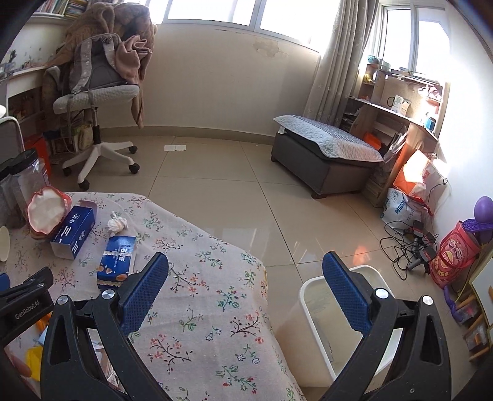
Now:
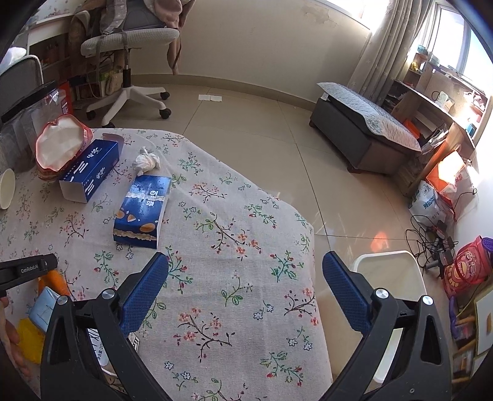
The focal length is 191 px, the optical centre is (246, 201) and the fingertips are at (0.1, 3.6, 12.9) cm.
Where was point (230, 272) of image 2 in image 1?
[185, 306]
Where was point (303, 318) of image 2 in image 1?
[248, 338]
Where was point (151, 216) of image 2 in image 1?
[123, 269]
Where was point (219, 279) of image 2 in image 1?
[177, 312]
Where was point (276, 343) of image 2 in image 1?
[227, 358]
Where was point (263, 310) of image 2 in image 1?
[213, 333]
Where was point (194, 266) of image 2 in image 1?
[158, 304]
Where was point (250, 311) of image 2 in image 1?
[202, 334]
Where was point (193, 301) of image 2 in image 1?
[159, 329]
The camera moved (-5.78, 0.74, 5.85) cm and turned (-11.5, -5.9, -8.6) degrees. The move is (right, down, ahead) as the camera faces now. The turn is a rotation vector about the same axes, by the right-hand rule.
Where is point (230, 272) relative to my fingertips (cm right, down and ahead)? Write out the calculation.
In image 1: (185, 306)
Lens distortion: too large to triangulate
Depth: about 19.1 cm
Right of the camera: about -1.7 cm
Down from the camera: about 7.5 cm
Offset = (right, down, depth) - fingertips = (-1.7, 7.5, 19.1) - (0.1, 3.6, 12.9) = (-1.8, 3.9, 6.2) cm
Between the fingers? no
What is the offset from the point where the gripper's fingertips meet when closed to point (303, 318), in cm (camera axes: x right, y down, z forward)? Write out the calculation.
In image 1: (248, 338)
Lens distortion: too large to triangulate
Depth: about 16.5 cm
Right of the camera: about 6.0 cm
Down from the camera: about 12.1 cm
Offset = (right, down, depth) - fingertips = (6.0, 12.1, 16.5) - (0.1, 3.6, 12.9) = (5.9, 8.5, 3.6) cm
Between the fingers? no
